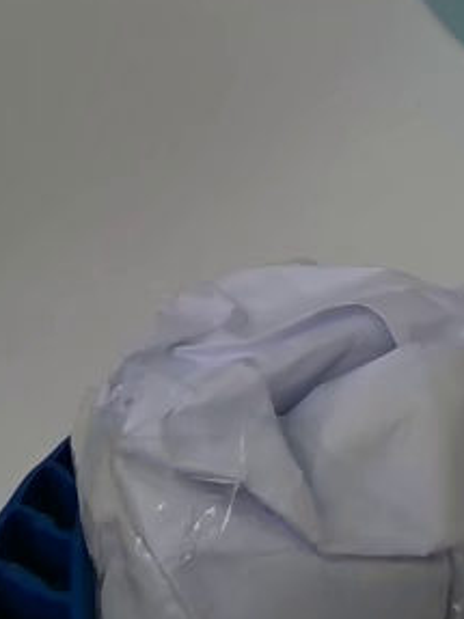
<question>How far is the surface at (173, 113) from where the picture was taken?
a) 0.309 metres
b) 0.218 metres</question>
<answer>a) 0.309 metres</answer>
<question>How far away does the surface at (147, 54) sit from the point where this was shot?
a) 0.582 metres
b) 0.315 metres</question>
<answer>b) 0.315 metres</answer>
<question>please estimate depth for the surface at (93, 186)
a) 0.659 metres
b) 0.300 metres</question>
<answer>b) 0.300 metres</answer>
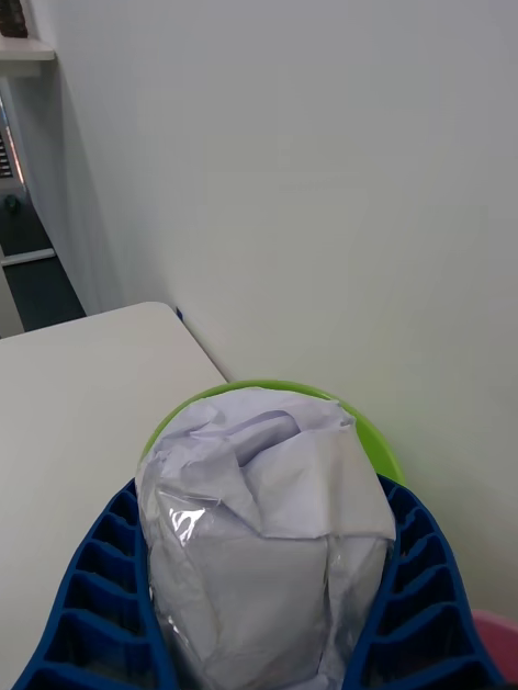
<question>How far is the wad at (261, 522) from where the picture was taken?
a) 0.090 metres
b) 0.061 metres</question>
<answer>a) 0.090 metres</answer>
<question>How far away does the surface at (469, 149) sit from the point where this was shot?
a) 0.242 metres
b) 0.155 metres</question>
<answer>a) 0.242 metres</answer>
<question>please estimate depth for the surface at (165, 138)
a) 0.413 metres
b) 0.281 metres
c) 0.607 metres
d) 0.890 metres</question>
<answer>c) 0.607 metres</answer>
